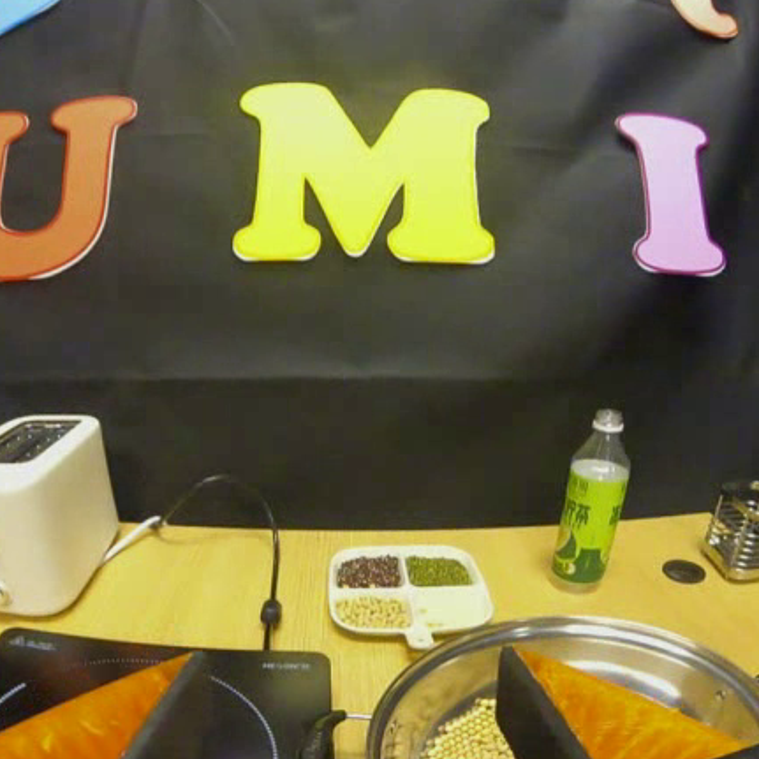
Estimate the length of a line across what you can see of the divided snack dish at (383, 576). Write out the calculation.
Actual span ~ 14.3 cm
Edge pixels: (328, 596), (490, 596)
Apparent span = 490 - 328 = 162 px
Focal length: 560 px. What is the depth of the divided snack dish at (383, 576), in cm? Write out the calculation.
Depth = focal length * actual span / apparent span = 560 * 14.3 / 162 = 49.4 cm
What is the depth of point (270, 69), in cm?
59.9
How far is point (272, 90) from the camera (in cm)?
60.3
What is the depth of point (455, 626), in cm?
42.7
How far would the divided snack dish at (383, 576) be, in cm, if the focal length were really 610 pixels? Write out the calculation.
Depth = focal length * actual span / apparent span = 610 * 14.3 / 162 = 53.8 cm
